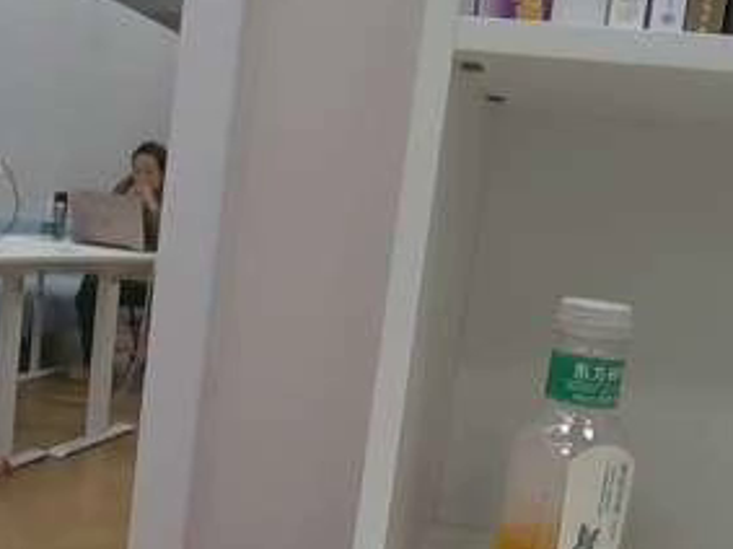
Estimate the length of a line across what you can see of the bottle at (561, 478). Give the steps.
Physical size: about 6.7 cm
Opposite edges: (508, 469), (630, 490)
Apparent size = sqrt((630 - 508)^2 + (490 - 469)^2) = 124 px
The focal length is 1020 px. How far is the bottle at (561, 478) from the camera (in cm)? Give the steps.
Distance = focal length * physical size / apparent size = 1020 * 6.7 / 124 = 55.1 cm
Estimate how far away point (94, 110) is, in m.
6.168
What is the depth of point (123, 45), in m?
6.245
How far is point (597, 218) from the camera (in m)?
0.756
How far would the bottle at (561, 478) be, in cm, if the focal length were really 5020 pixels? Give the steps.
Distance = focal length * physical size / apparent size = 5020 * 6.7 / 124 = 271.2 cm
